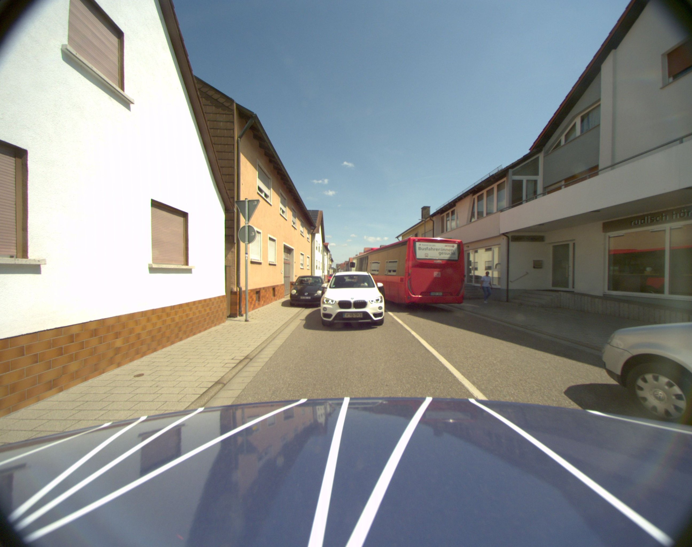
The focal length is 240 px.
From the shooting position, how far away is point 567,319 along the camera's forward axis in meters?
8.64

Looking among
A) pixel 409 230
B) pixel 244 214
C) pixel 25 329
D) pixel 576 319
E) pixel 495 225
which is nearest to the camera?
pixel 25 329

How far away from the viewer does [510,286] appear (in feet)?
40.5

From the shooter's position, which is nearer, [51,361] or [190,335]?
[51,361]

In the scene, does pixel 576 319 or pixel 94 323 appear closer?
pixel 94 323

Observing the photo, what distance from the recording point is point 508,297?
40.2 ft

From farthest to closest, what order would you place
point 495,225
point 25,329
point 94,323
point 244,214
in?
point 495,225 > point 244,214 > point 94,323 > point 25,329

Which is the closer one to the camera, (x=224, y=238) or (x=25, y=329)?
(x=25, y=329)

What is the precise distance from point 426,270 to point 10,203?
935 centimetres

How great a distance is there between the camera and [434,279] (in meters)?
9.20

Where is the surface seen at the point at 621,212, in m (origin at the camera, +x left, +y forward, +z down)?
(-8.44, 7.49, -1.96)

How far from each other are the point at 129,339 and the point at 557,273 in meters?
16.6

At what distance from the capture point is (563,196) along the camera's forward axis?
8.77m

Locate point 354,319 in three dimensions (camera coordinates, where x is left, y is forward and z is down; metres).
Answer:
(-0.20, 6.51, 1.15)

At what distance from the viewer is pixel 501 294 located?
41.7 ft

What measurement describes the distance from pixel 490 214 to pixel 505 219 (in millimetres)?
2943

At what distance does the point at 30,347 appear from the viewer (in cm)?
274

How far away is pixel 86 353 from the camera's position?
3335 mm

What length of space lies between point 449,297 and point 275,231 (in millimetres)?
9248

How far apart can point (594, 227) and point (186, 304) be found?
1459cm

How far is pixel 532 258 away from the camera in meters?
12.3

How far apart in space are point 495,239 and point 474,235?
1810mm

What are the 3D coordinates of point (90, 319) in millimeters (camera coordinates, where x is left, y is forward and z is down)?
(3596, 3396, 601)
